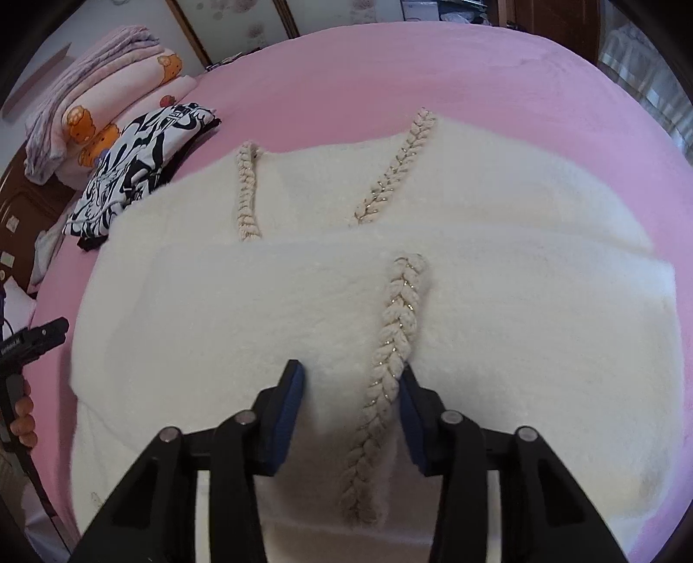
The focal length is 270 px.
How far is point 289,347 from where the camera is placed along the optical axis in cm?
13.0

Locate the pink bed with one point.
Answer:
(347, 69)

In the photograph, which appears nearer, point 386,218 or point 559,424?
point 559,424

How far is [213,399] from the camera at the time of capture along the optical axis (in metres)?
0.129

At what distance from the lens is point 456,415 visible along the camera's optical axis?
0.077 metres

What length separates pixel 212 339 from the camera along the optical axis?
14.6 cm

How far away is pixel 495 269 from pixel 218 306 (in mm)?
163

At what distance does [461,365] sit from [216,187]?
0.828ft

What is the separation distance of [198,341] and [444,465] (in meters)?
0.152

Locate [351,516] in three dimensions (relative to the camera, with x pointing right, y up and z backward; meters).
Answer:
(0.002, -0.100, -0.092)

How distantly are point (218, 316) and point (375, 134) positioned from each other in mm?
202

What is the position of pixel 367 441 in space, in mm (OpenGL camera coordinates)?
(9, -61, -102)

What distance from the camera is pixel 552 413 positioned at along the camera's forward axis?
8.8 cm

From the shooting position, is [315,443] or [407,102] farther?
[407,102]

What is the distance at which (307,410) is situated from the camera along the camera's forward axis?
4.44 inches

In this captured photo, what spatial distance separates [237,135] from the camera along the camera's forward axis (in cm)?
29.2

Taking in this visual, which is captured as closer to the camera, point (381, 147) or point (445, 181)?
point (445, 181)

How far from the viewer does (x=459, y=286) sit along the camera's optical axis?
4.95 inches
